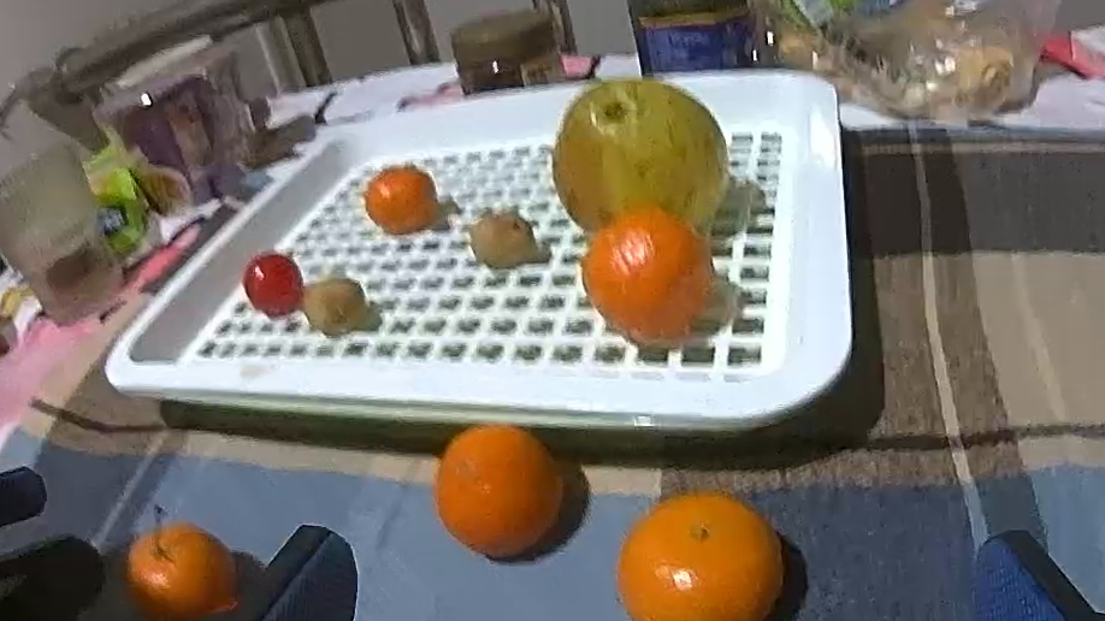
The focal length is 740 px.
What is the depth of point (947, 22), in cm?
37.9
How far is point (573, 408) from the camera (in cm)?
20.5
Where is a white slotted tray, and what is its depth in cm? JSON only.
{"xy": [821, 285], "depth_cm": 23.5}
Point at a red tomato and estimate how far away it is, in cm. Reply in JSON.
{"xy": [273, 282], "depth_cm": 30.7}
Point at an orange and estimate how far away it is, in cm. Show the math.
Position in the image: (701, 573)
Edges: (629, 534), (775, 608)
Apparent size = sqrt((775 - 629)^2 + (608 - 534)^2) = 164 px
Physical size ≈ 4.0 cm
Distance = focal length * physical size / apparent size = 740 * 4.0 / 164 = 18.0 cm
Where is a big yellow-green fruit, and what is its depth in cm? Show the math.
Position in the image: (643, 154)
Edges: (553, 155), (728, 157)
Apparent size = sqrt((728 - 553)^2 + (157 - 155)^2) = 175 px
Physical size ≈ 6.9 cm
Distance = focal length * physical size / apparent size = 740 * 6.9 / 175 = 29.2 cm
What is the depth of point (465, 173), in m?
0.41
